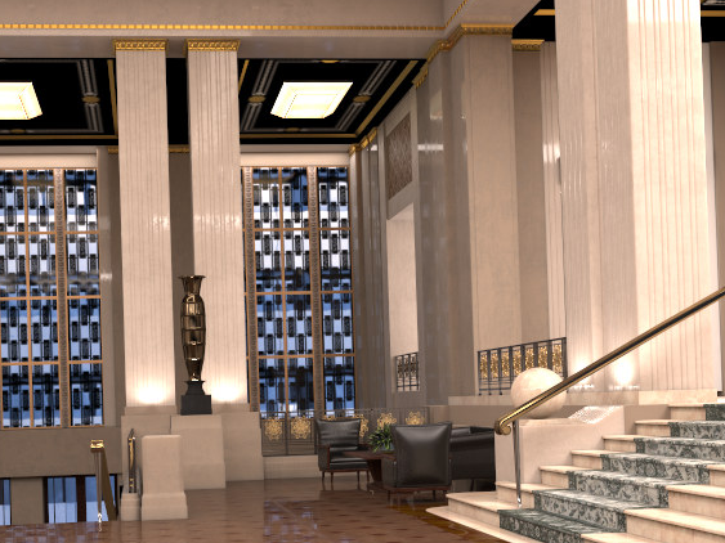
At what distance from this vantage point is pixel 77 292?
23.0 meters

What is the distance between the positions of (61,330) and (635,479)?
54.5ft

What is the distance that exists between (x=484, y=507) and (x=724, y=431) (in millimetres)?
2051

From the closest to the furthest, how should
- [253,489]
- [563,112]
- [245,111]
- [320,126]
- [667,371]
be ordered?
[667,371]
[563,112]
[253,489]
[245,111]
[320,126]

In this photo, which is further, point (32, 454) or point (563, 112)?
point (32, 454)

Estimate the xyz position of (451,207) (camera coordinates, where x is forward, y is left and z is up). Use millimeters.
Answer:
(17051, -1291, 921)

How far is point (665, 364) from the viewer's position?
1051 centimetres

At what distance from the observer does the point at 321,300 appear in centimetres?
2399

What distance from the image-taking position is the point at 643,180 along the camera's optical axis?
35.0 ft

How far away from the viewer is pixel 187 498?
42.3ft

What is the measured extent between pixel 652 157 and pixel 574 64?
176 centimetres

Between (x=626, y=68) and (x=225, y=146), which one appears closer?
(x=626, y=68)

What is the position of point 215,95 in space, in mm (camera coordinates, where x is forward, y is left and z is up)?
(16565, 2127, 2524)

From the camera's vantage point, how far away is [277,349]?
77.7ft

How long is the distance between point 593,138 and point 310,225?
1281 centimetres

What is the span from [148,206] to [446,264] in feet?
14.6

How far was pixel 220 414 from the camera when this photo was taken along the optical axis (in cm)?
1447

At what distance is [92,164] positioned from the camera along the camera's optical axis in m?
23.4

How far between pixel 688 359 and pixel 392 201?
11.4 m

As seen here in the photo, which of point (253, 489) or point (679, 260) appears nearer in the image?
point (679, 260)

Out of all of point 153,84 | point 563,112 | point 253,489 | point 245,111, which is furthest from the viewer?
point 245,111

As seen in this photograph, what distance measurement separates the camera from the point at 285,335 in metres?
23.7

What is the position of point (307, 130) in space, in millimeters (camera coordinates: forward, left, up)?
(23084, 1126, 2803)
